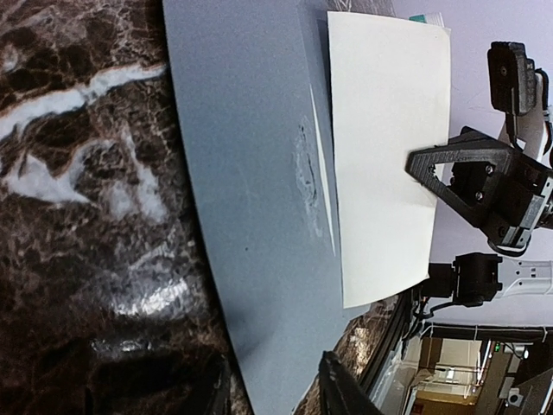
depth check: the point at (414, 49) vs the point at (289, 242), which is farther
The point at (414, 49) is more distant.
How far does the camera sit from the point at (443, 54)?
It's 15.2 cm away.
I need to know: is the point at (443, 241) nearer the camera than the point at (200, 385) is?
Nope
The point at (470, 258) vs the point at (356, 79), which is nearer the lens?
The point at (356, 79) is closest.
